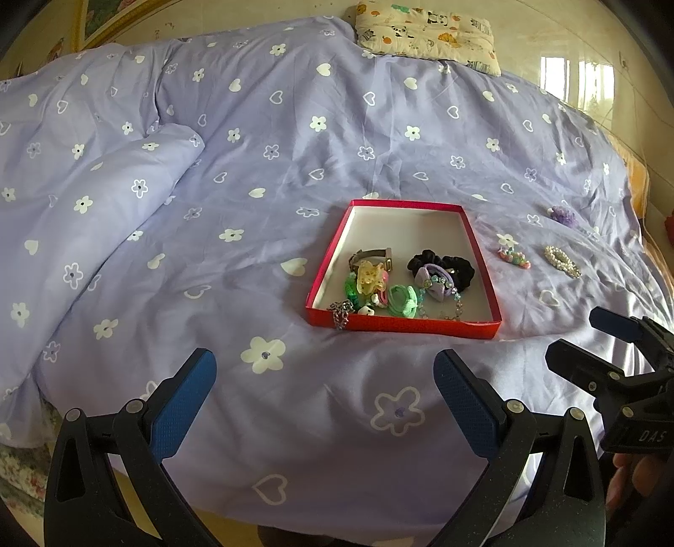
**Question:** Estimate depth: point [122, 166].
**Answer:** 40.4 centimeters

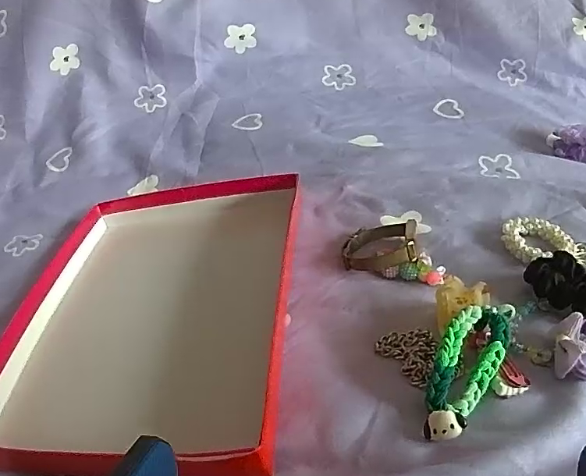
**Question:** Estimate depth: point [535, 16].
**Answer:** 57.4 centimeters

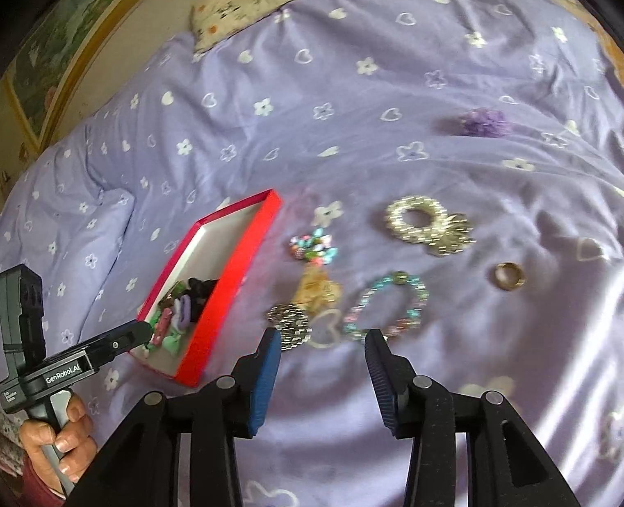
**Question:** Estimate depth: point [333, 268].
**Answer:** 23.9 centimeters

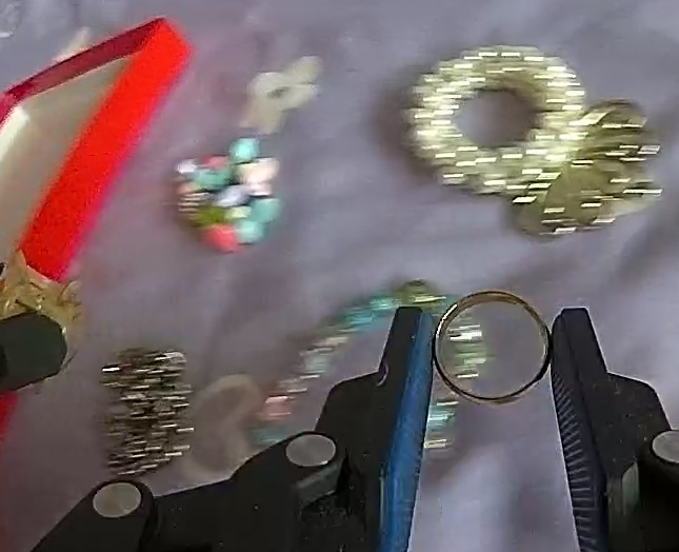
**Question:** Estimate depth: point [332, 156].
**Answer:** 23.8 centimeters

